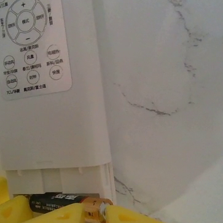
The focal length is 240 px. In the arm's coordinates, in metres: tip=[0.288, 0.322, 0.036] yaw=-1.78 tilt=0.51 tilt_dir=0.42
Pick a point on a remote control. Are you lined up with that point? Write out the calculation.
Remote control: at (44, 127)
Where the gripper would land: (97, 212)
Error right in the picture ~ -0.025 m
Error up in the picture ~ 0.035 m
Picture right, in the arm's axes = (cos(yaw), sin(yaw)) = (cos(-1.78), sin(-1.78)) = (-0.208, -0.978)
Picture up, in the arm's axes = (-sin(yaw), cos(yaw)) = (0.978, -0.208)
Move = error right * picture right + error up * picture up = -0.025 * (-0.208, -0.978) + 0.035 * (0.978, -0.208) = (0.039, 0.017) m
New position = tip + move = (0.288, 0.322) + (0.039, 0.017) = (0.327, 0.339) m
Length of the move = sqrt(0.039**2 + 0.017**2) = 0.043 m
Lined up (within 0.02 m)? 0.043 >= 0.02, so no
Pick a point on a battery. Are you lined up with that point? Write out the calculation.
Battery: at (62, 200)
Where the gripper would land: (97, 212)
Error right in the picture ~ -0.018 m
Error up in the picture ~ 0.002 m
Picture right, in the arm's axes = (cos(yaw), sin(yaw)) = (cos(-1.78), sin(-1.78)) = (-0.208, -0.978)
Picture up, in the arm's axes = (-sin(yaw), cos(yaw)) = (0.978, -0.208)
Move = error right * picture right + error up * picture up = -0.018 * (-0.208, -0.978) + 0.002 * (0.978, -0.208) = (0.006, 0.017) m
New position = tip + move = (0.288, 0.322) + (0.006, 0.017) = (0.294, 0.339) m
Length of the move = sqrt(0.006**2 + 0.017**2) = 0.018 m
Lined up (within 0.02 m)? 0.018 < 0.02, so yes
